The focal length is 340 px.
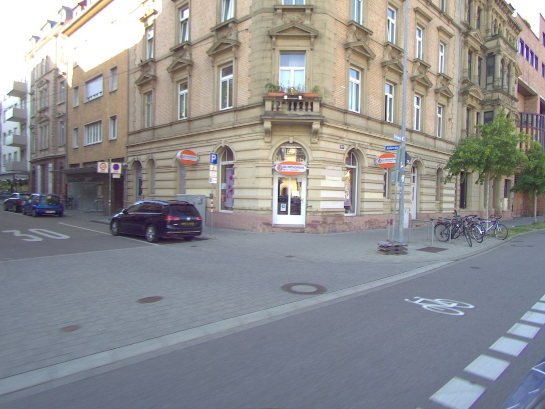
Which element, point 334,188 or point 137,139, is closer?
point 334,188

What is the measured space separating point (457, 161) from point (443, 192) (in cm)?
351

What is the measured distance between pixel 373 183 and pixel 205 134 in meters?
8.55

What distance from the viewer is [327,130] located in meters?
14.3

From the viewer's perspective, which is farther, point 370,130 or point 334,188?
point 370,130

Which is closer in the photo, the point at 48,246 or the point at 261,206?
the point at 48,246

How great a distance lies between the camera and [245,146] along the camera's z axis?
1469 cm

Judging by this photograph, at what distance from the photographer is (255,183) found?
47.3 ft

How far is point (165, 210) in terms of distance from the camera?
37.6ft

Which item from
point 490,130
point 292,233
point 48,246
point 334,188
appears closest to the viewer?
point 48,246

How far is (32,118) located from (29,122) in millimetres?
1506

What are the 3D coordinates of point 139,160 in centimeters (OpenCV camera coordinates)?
(-816, -263, 2074)

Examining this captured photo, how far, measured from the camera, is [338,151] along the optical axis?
48.6 feet

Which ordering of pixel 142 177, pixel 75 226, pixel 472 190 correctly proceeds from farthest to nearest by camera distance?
1. pixel 472 190
2. pixel 142 177
3. pixel 75 226

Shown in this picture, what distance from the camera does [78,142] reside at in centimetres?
2714

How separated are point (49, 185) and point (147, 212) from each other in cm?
2544

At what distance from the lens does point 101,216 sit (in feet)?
70.2

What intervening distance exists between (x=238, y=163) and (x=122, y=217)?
5.25 m

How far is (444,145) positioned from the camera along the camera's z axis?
70.3ft

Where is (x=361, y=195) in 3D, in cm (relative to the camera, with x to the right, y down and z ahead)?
(429, -40, 1634)

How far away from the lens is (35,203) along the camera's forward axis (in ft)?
69.0

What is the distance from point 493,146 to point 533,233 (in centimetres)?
529

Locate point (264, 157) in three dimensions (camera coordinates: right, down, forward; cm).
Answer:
(-35, -189, 1414)
